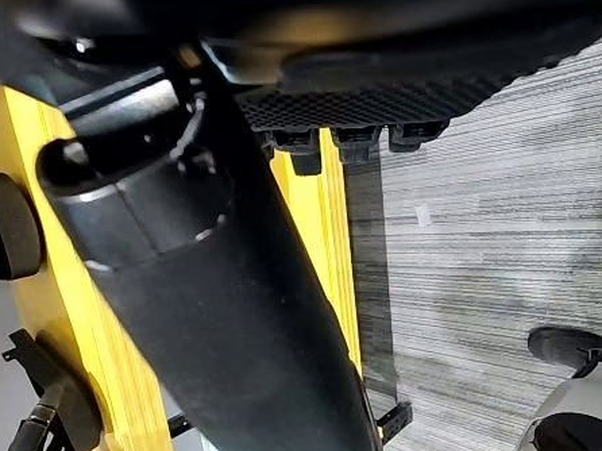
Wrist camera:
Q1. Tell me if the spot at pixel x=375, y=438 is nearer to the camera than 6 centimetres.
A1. nope

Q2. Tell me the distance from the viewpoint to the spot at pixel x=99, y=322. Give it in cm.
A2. I'd estimate 46.3 centimetres.

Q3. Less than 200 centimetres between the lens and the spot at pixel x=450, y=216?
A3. yep

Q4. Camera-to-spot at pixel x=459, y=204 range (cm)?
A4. About 75.0 centimetres from the camera.

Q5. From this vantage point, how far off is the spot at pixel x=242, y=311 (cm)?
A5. It's about 6.9 centimetres away.

